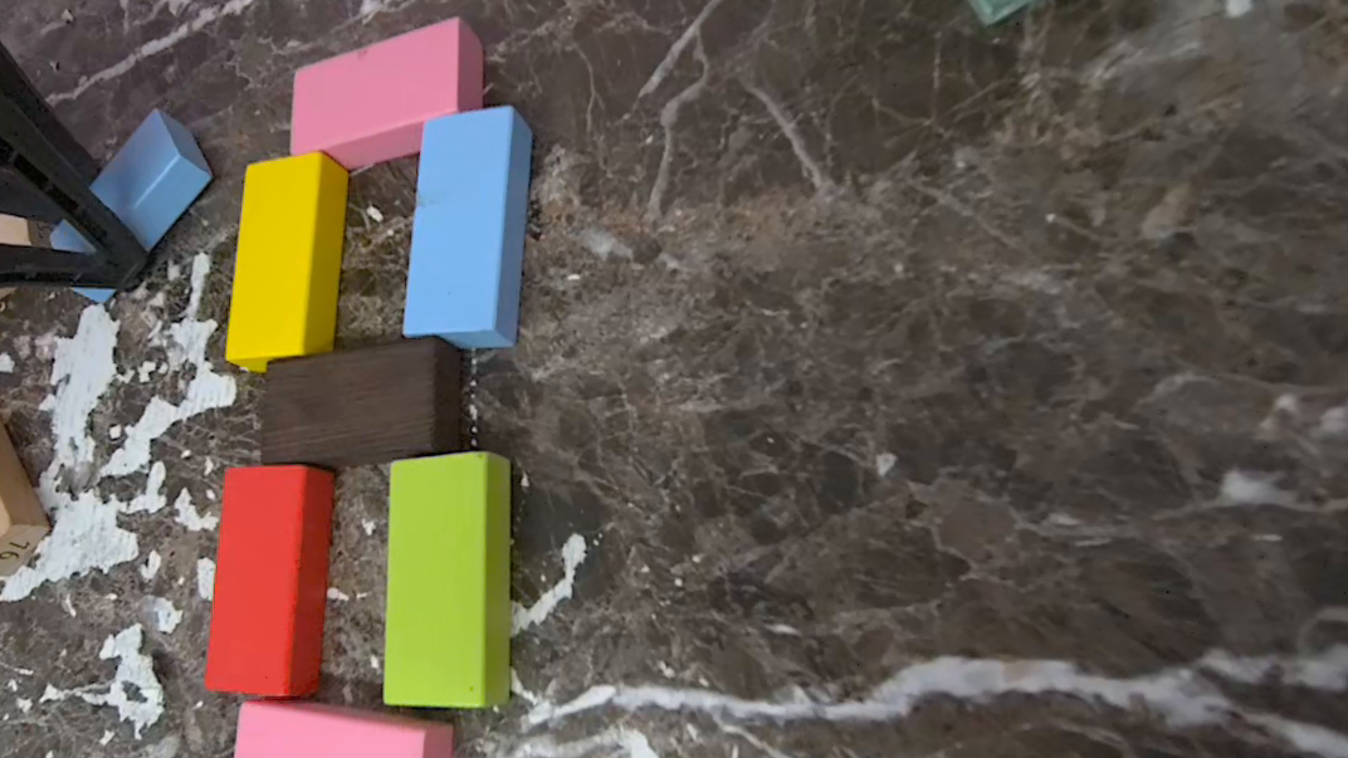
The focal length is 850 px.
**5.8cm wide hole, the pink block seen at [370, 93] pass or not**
Yes

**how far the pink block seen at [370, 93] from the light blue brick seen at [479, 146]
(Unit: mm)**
~46mm

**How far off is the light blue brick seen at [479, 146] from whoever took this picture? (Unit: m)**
~0.234m

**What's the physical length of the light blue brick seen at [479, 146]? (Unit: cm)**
~6.2cm

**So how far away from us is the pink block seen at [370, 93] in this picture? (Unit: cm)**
~25.4cm

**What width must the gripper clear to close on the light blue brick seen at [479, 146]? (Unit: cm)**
~3.2cm

